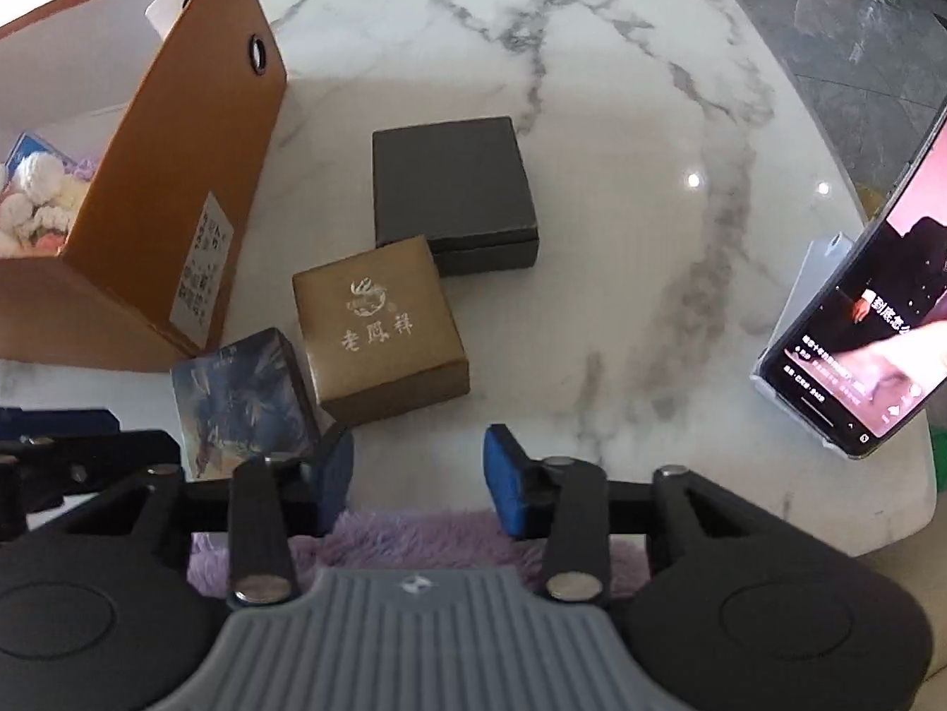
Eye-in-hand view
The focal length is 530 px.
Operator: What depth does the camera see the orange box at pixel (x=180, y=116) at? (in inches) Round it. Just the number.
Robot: 8
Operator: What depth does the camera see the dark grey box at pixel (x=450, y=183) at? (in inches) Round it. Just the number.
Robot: 9
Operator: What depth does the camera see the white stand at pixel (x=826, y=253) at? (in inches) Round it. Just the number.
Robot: 9
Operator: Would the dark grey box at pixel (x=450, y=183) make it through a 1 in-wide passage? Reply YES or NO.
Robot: NO
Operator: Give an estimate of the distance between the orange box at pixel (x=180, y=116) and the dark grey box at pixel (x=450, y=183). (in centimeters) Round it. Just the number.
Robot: 13
